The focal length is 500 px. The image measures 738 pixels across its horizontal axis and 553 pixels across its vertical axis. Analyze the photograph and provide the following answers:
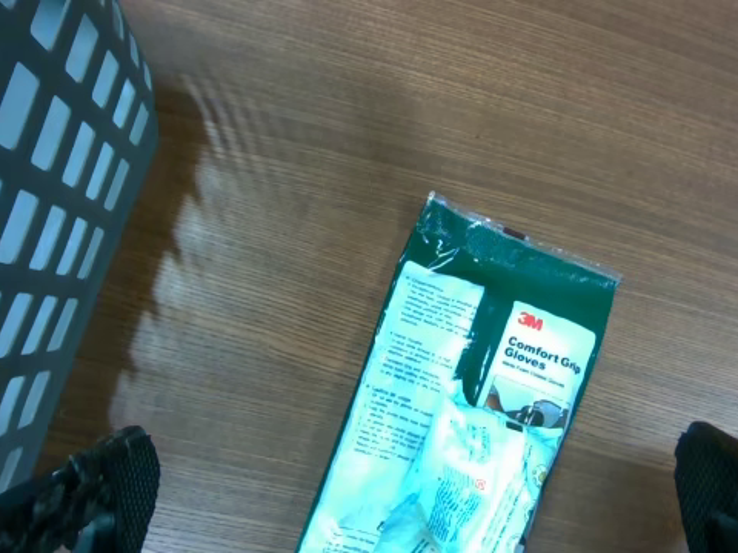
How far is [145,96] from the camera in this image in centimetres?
26.5

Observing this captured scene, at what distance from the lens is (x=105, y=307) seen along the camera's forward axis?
1.000 ft

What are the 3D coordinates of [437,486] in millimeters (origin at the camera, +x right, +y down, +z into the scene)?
(37, 113, 266)

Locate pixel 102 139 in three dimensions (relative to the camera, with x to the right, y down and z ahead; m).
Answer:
(-0.117, -0.061, 0.233)

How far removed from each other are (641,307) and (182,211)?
0.299m

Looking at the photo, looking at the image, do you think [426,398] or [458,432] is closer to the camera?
[458,432]

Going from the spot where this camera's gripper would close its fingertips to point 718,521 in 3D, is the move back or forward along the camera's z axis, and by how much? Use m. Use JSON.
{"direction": "back", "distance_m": 0.019}

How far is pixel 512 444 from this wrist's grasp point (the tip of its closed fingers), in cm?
18.3

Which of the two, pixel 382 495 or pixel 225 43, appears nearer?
pixel 382 495

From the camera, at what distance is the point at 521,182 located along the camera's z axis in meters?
0.323

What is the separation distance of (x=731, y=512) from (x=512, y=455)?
7.57 inches

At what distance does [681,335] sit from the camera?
0.314 metres

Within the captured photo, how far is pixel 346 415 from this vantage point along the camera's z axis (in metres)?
0.291

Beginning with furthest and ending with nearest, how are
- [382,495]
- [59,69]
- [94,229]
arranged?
[382,495] → [94,229] → [59,69]

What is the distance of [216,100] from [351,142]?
3.45 inches

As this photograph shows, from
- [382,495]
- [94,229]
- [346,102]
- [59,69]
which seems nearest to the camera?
[59,69]

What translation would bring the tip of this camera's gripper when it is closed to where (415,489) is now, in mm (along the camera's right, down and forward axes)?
(18, 85, 181)

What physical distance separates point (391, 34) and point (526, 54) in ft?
0.308

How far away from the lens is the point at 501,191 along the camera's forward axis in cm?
32.2

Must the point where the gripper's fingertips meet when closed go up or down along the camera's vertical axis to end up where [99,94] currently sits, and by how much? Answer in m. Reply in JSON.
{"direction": "up", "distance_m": 0.110}

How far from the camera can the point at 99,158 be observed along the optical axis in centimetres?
23.6

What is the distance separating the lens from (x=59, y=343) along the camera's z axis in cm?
25.5

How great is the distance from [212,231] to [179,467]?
139 mm

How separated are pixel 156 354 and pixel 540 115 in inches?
11.27

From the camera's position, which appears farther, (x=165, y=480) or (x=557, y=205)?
(x=557, y=205)

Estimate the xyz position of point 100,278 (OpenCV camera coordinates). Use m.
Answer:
(-0.150, 0.001, 0.296)

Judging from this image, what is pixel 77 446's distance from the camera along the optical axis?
0.968ft
